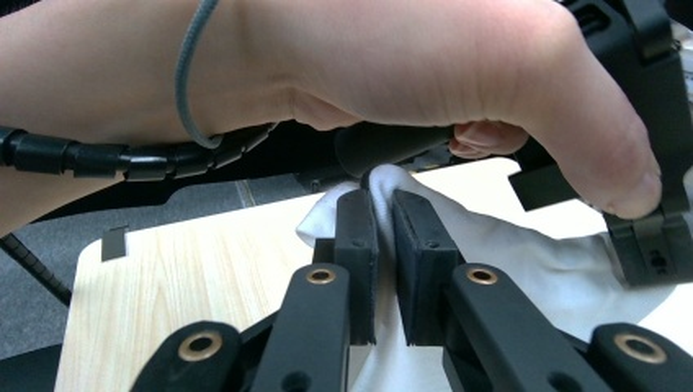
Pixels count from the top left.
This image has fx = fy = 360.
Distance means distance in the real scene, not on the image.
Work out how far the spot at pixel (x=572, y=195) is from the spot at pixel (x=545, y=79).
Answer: Straight line: 6 centimetres.
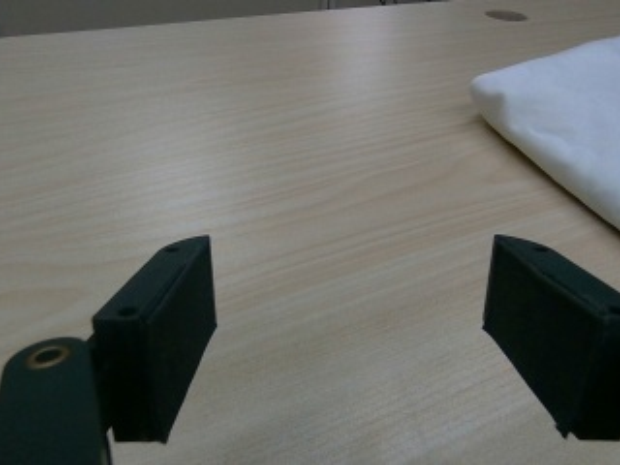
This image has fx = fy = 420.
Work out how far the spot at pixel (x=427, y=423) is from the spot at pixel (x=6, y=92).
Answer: Straight line: 34 centimetres.
